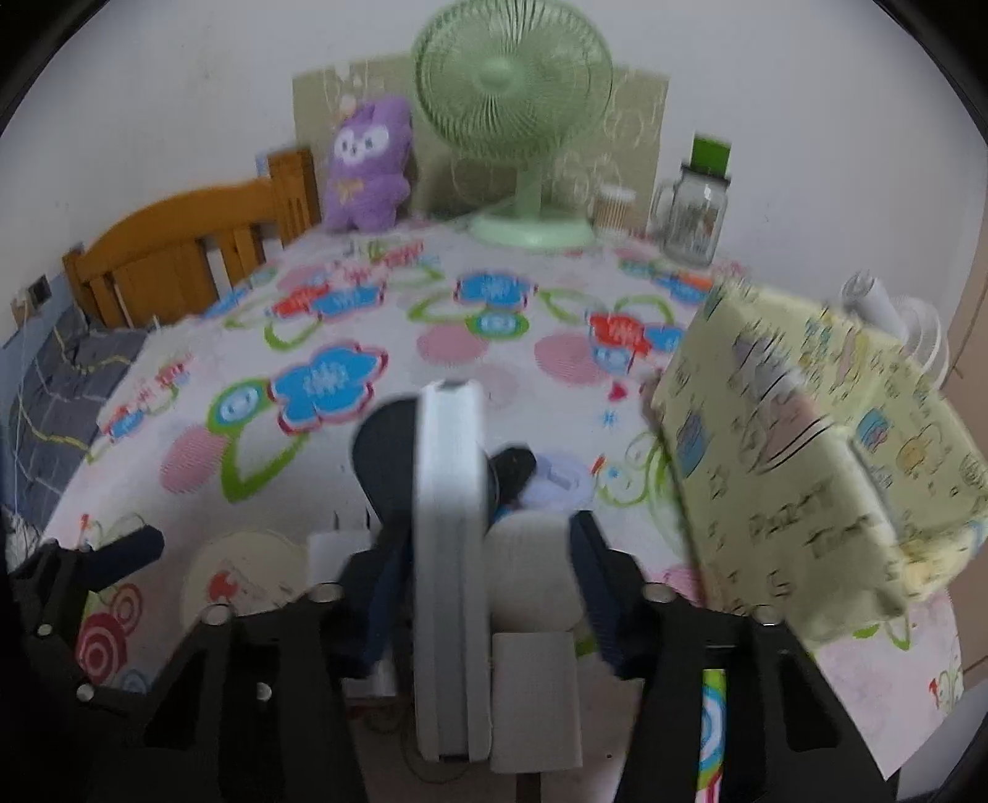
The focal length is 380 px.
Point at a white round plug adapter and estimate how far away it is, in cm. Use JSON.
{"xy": [535, 593], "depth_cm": 12.8}
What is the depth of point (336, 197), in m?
0.438
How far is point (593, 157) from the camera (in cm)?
46.6
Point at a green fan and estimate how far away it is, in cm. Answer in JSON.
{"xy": [513, 118], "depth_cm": 28.7}
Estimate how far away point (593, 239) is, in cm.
46.0
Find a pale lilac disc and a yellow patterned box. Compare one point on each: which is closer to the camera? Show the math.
Pale lilac disc: at (559, 482), depth ≈ 17.4 cm
Yellow patterned box: at (803, 451), depth ≈ 8.6 cm
Compare the depths: 8.6 < 17.4
Closer to the camera: yellow patterned box
